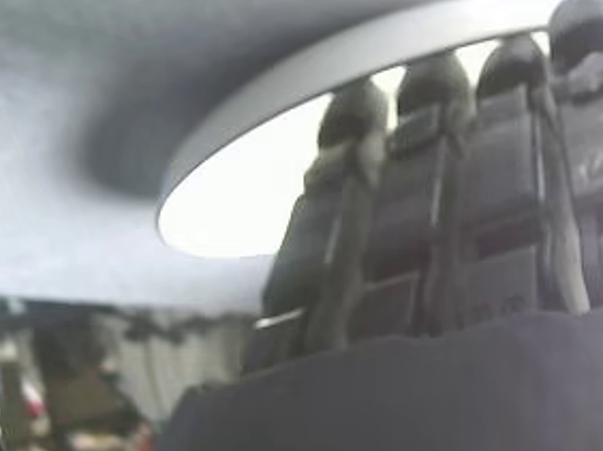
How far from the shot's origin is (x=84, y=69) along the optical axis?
0.187m

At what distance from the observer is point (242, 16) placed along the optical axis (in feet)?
0.607

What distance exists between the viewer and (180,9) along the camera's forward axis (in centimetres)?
17.4

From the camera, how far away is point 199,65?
202mm
